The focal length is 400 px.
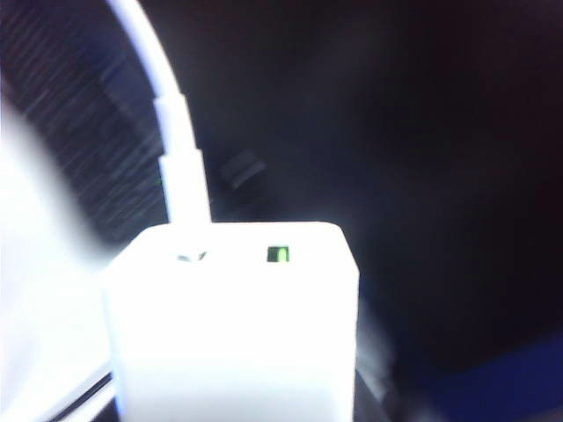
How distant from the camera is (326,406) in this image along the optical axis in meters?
0.07

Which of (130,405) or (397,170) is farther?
(397,170)

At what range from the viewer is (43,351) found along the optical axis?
34.3 centimetres

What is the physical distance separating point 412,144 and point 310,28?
0.13 metres

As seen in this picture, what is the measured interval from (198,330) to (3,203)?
428 mm

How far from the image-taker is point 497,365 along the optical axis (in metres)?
0.39

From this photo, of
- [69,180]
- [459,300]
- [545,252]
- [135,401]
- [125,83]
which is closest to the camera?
[135,401]

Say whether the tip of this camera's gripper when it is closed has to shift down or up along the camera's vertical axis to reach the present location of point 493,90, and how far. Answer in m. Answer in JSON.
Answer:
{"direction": "up", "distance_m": 0.123}

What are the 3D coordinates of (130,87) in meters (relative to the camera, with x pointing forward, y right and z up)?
(0.566, -0.220, 0.172)

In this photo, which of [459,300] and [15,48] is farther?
[15,48]

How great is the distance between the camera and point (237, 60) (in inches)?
15.58

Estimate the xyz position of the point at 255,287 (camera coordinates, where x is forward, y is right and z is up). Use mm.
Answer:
(69, -5, -13)

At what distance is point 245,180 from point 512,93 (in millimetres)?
286

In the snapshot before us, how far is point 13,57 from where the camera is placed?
1.612 ft

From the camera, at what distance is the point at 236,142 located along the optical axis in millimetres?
445

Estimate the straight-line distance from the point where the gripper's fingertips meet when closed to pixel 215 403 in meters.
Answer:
0.02

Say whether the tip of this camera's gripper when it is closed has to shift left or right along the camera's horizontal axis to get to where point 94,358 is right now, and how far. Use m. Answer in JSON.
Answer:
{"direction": "left", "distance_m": 0.163}

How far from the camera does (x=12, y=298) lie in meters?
0.35

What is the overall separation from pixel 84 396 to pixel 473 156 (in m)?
0.38

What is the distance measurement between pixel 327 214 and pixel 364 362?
0.23m

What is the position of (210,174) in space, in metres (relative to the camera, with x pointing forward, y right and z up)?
(0.504, -0.096, 0.045)

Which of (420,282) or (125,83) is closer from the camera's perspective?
(420,282)

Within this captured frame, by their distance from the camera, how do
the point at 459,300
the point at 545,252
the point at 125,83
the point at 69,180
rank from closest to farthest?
the point at 545,252 < the point at 459,300 < the point at 69,180 < the point at 125,83

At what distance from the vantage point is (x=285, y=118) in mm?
396

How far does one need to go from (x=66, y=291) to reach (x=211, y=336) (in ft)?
1.23

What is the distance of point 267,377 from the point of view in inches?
2.82

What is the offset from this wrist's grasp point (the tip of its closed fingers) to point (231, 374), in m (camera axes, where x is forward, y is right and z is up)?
(-0.024, -0.001, 0.008)
